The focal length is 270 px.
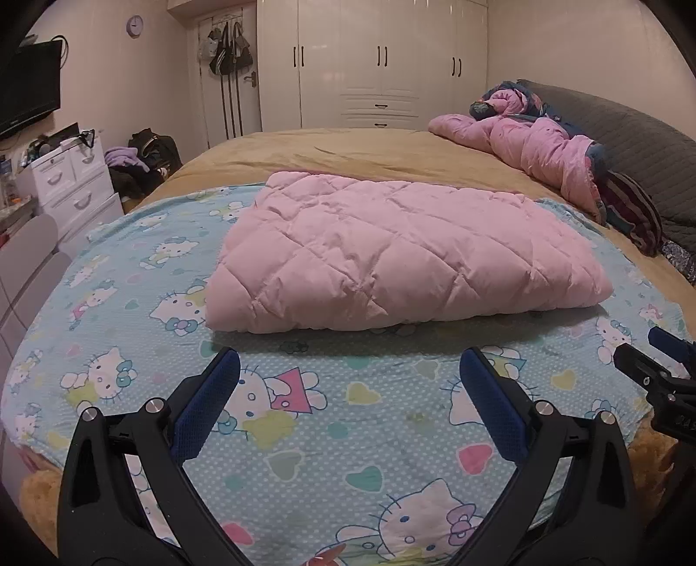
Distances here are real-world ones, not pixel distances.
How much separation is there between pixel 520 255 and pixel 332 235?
0.220m

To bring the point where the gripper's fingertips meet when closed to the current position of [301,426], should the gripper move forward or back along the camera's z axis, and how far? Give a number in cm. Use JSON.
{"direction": "forward", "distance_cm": 7.4}

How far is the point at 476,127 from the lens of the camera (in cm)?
122.2

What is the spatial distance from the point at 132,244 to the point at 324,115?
94.25 inches

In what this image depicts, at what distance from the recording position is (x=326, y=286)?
25.2 centimetres

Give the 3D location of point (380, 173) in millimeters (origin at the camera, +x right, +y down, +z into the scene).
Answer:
(93, -297, 730)

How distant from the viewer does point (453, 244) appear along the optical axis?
0.268 m

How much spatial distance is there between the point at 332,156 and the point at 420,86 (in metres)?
2.051

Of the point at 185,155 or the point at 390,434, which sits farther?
the point at 185,155

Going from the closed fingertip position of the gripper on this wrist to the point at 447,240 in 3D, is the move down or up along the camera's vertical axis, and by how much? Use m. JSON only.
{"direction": "up", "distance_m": 0.073}

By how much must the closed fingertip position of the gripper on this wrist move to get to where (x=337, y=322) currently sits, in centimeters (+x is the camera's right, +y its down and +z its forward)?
(-1.0, 1.0, 13.2)

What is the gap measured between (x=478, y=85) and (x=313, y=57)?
1.740 meters

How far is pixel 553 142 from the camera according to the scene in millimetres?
719

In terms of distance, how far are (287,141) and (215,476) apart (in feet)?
4.575

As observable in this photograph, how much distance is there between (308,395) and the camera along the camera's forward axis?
0.229 meters

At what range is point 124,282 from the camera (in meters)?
0.337

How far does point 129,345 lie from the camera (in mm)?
244

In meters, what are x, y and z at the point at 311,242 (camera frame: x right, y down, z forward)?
(-0.040, -0.037, 0.287)

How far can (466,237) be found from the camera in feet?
0.909

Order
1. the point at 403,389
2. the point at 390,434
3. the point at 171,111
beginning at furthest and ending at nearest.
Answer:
the point at 171,111 > the point at 403,389 > the point at 390,434

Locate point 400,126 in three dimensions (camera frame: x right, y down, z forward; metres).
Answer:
(0.541, -1.535, 2.400)

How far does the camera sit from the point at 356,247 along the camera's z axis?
27.1 centimetres

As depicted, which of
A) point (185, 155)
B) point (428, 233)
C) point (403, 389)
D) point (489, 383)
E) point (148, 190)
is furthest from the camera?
point (185, 155)

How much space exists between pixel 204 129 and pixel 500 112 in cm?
316.2

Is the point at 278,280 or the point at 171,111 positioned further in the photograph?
the point at 171,111

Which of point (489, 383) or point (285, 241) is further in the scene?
point (285, 241)

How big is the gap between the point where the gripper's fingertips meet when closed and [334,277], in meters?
0.130
